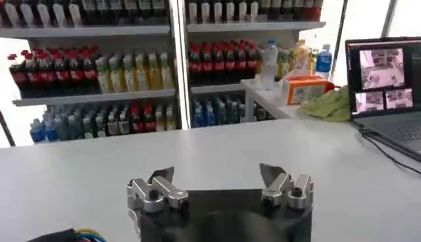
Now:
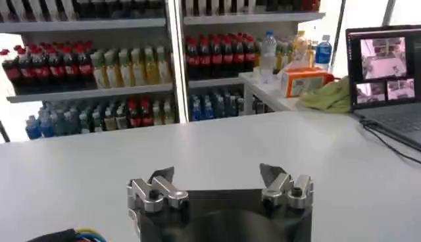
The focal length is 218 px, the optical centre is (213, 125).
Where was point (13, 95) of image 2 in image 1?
[19, 98]
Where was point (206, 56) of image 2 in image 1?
[208, 62]
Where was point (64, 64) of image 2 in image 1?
[69, 69]
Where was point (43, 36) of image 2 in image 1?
[49, 41]
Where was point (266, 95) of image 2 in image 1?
[267, 101]
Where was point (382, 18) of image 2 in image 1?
[382, 27]
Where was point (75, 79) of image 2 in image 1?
[80, 83]
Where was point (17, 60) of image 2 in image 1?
[24, 64]
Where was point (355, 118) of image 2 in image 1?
[355, 126]
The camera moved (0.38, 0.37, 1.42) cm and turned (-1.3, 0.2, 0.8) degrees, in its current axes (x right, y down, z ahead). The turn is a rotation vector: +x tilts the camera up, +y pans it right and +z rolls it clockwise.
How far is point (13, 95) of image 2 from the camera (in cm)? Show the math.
Match in image 1: (19, 98)
Lens distortion: small
With the camera's turn undone = (19, 98) rotated by (1.3, -0.2, -0.8) degrees = (17, 96)
Parallax in x = 17 - 13 = 4 px, too small to triangulate
Estimated depth ≈ 118.8 cm
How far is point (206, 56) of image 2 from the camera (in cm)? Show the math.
Match in image 1: (208, 62)
Lens distortion: small
With the camera's turn undone = (208, 62) rotated by (1.3, -0.2, -0.8) degrees = (206, 57)
Parallax in y = 57 - 56 = 1 px, too small to triangulate
Estimated depth ≈ 130.5 cm
